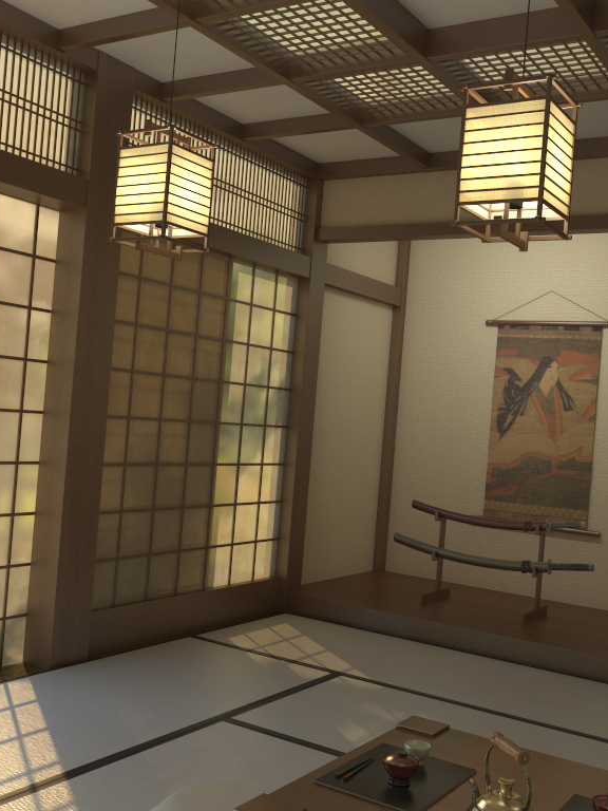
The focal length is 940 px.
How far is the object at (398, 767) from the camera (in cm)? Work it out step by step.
Edge pixels: (383, 763), (419, 763)
Physical size ≈ 9.8 cm
Size in the image = 419 - 383 = 36 px
Depth = focal length * physical size / size in the image = 940 * 9.8 / 36 = 255.9 cm
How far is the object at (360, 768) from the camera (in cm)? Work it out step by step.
Edge pixels: (343, 779), (374, 758)
Physical size ≈ 10.5 cm
Size in the image = sqrt((374 - 343)^2 + (779 - 758)^2) = 37 px
Depth = focal length * physical size / size in the image = 940 * 10.5 / 37 = 266.8 cm
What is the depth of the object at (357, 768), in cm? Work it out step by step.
Edge pixels: (334, 777), (375, 758)
Physical size ≈ 12.3 cm
Size in the image = sqrt((375 - 334)^2 + (777 - 758)^2) = 45 px
Depth = focal length * physical size / size in the image = 940 * 12.3 / 45 = 256.9 cm
